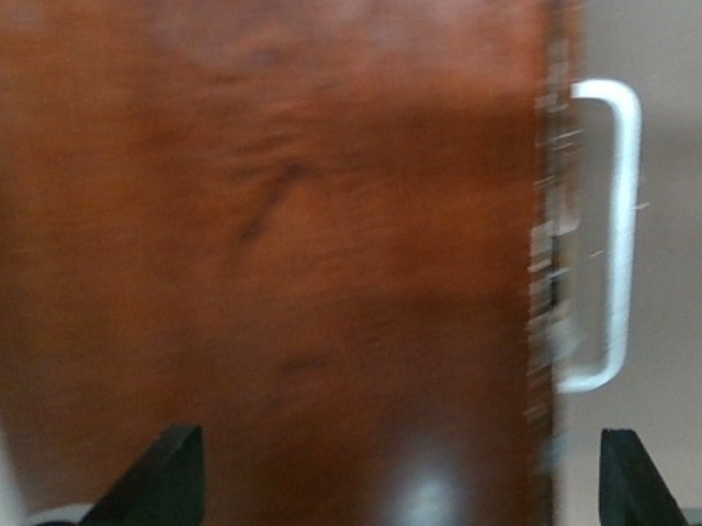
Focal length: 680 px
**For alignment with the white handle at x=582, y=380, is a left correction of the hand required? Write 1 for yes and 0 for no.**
0

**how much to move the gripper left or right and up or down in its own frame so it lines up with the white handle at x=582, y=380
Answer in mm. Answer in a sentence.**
The sideways and vertical offset from the gripper's axis to the white handle at x=582, y=380 is 119 mm right and 123 mm down.

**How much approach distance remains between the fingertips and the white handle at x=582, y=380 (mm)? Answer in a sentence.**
Counting only the direction the gripper points, the white handle at x=582, y=380 is ahead of the jaw tips by 364 mm.

